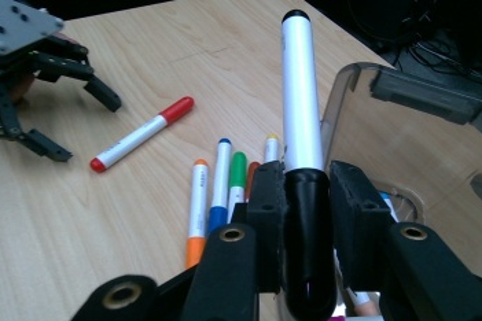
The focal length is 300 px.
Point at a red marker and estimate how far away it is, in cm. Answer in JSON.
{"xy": [181, 107], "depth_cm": 35.4}
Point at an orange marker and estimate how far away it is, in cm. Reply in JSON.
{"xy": [197, 218], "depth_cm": 27.5}
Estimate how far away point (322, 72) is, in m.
0.457
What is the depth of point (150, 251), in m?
0.266
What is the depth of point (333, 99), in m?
0.224
